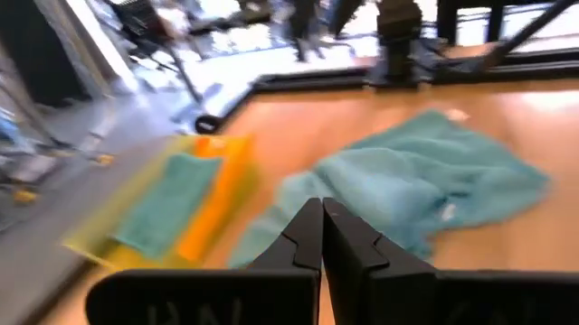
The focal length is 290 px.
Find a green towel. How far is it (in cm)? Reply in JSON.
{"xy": [156, 221], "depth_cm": 41.0}
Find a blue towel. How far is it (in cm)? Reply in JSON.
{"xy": [427, 179], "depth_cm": 37.6}
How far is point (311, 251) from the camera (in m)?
0.07
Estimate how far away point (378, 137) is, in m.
0.48
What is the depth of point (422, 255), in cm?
31.4
